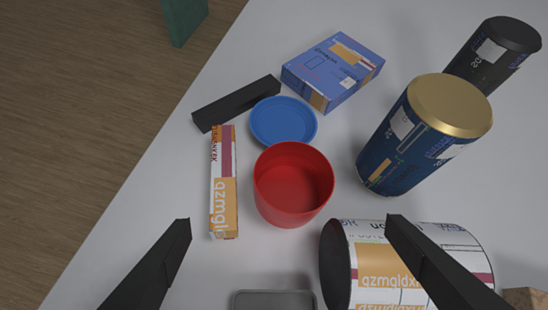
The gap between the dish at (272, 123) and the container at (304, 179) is 0.5 inches.
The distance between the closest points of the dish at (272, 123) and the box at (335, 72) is 0.6 inches.
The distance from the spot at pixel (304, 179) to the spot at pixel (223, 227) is 4.1 inches.
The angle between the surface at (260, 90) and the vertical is 89°.
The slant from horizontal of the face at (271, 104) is 45°.
